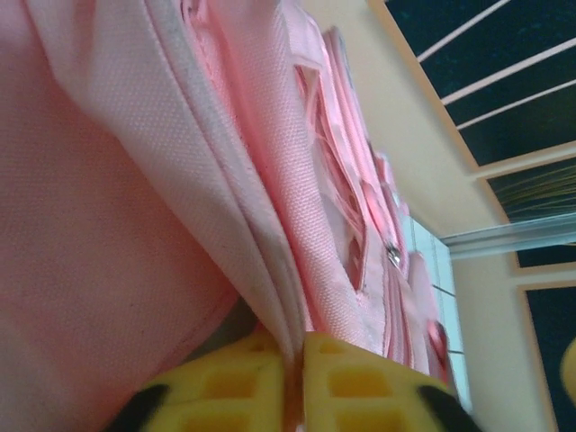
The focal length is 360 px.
range to point (546, 407) ... 585 millimeters
range to point (343, 385) ... 69 millimeters
range to point (477, 43) ... 306 millimeters
range to point (95, 220) ... 94 millimeters
